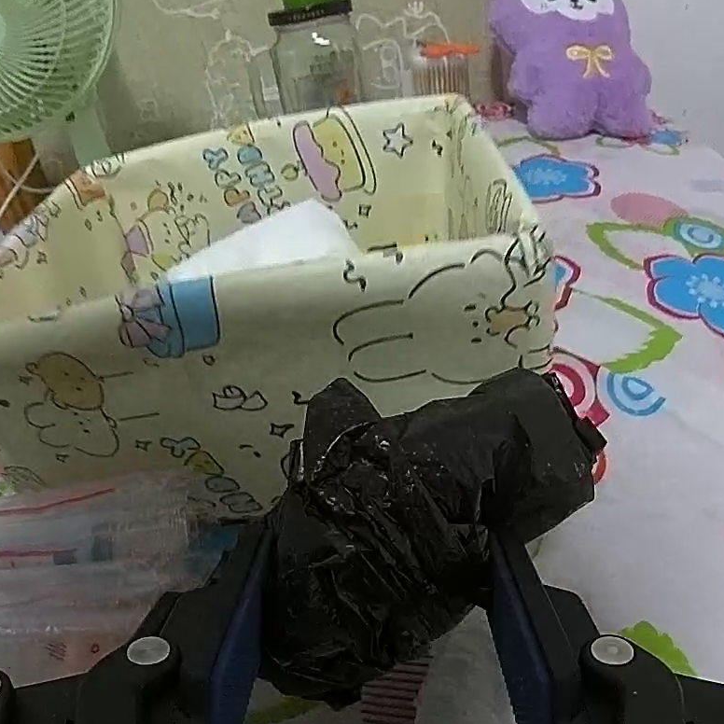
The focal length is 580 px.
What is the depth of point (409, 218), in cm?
26.7
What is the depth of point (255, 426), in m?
0.16
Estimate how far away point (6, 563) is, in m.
0.14
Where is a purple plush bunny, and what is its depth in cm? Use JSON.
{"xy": [577, 70], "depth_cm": 41.4}
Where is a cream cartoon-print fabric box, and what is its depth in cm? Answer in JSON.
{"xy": [75, 365], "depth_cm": 14.1}
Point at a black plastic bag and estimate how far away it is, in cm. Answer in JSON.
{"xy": [385, 512], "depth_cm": 10.4}
